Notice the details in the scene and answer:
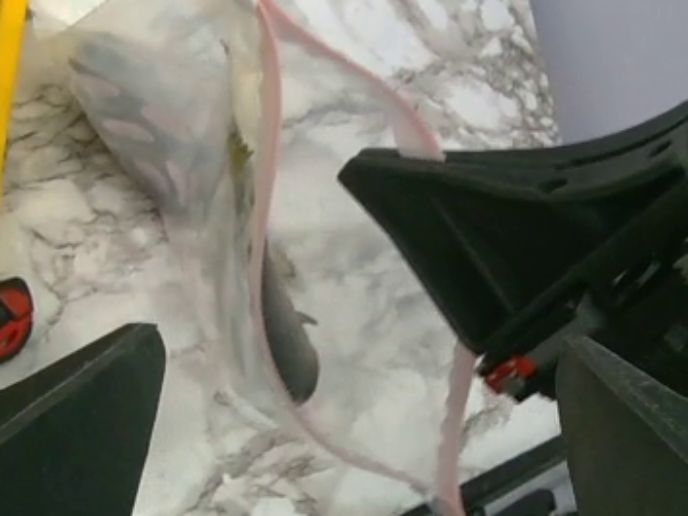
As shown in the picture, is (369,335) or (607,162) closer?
(607,162)

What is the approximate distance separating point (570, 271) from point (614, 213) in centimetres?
2.2

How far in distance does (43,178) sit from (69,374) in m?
0.372

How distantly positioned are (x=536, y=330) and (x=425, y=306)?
0.413 m

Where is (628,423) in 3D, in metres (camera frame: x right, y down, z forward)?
(0.039, 0.023, 0.103)

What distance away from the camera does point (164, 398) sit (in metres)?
0.480

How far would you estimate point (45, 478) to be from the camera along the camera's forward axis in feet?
0.334

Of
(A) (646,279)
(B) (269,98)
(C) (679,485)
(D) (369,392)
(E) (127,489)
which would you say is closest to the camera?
(C) (679,485)

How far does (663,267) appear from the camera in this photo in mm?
210

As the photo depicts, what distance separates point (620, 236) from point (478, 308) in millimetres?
62

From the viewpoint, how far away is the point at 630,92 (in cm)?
80.3

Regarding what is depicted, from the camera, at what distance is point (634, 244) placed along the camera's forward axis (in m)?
0.207

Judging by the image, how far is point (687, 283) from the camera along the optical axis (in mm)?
186

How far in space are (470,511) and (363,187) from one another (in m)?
0.448

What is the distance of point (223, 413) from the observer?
0.504 metres

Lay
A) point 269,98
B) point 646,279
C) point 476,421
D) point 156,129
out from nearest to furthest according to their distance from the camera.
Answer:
1. point 646,279
2. point 269,98
3. point 156,129
4. point 476,421

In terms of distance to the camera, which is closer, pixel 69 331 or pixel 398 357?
pixel 69 331

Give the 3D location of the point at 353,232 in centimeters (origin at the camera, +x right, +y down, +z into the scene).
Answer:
(0.8, -2.0, 60.5)

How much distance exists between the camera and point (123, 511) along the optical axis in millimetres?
132

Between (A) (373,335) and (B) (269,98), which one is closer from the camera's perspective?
(B) (269,98)

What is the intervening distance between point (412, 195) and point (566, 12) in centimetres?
68.3

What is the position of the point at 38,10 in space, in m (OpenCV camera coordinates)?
(-0.186, -0.151, 0.473)

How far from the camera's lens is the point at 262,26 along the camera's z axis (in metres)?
0.237
